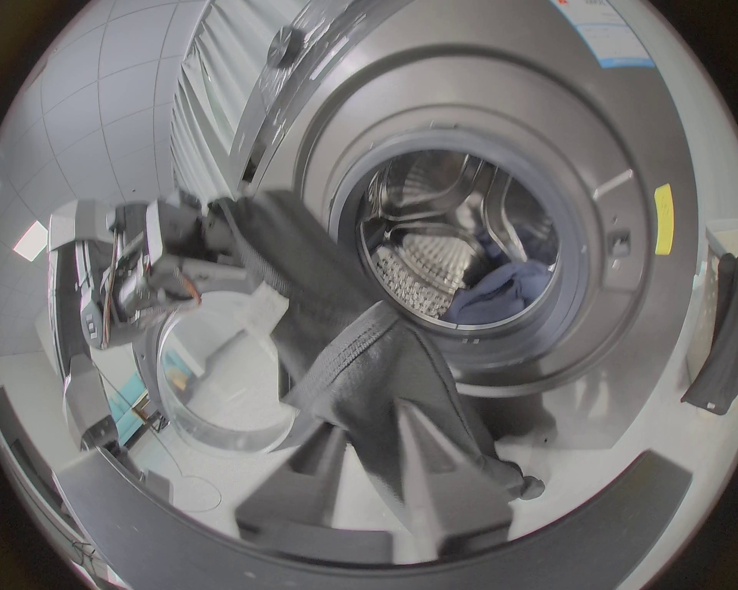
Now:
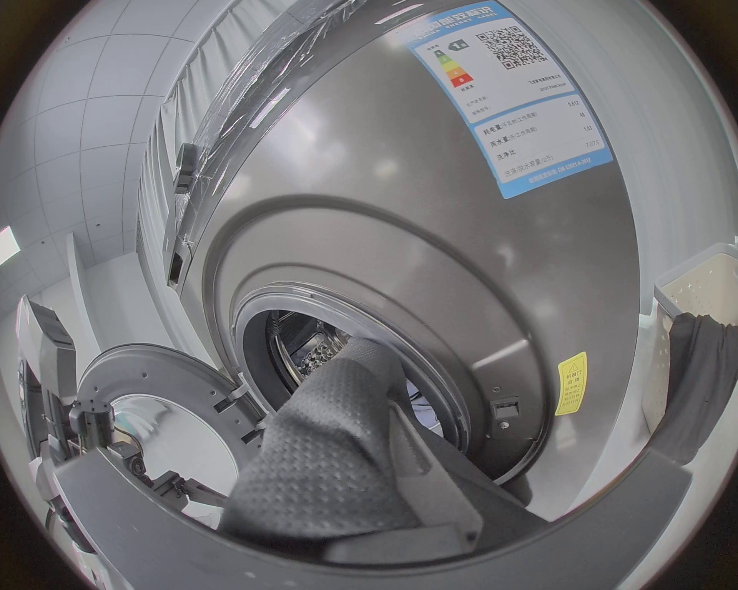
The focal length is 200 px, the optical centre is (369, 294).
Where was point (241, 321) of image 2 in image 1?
[345, 188]
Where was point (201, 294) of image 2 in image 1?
[289, 178]
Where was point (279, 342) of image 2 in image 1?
[362, 235]
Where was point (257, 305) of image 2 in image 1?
[372, 159]
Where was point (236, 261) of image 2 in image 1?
[346, 123]
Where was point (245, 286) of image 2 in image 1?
[356, 146]
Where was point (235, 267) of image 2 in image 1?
[343, 131]
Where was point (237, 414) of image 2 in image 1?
hidden
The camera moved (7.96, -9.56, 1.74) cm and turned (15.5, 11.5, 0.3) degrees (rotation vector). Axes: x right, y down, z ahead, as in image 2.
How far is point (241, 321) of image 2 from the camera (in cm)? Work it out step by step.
In image 1: (345, 188)
Lens distortion: too large to triangulate
Depth ≈ 21.3 cm
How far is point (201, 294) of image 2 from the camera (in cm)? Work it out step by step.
In image 1: (289, 178)
Lens distortion: too large to triangulate
Depth ≈ 23.7 cm
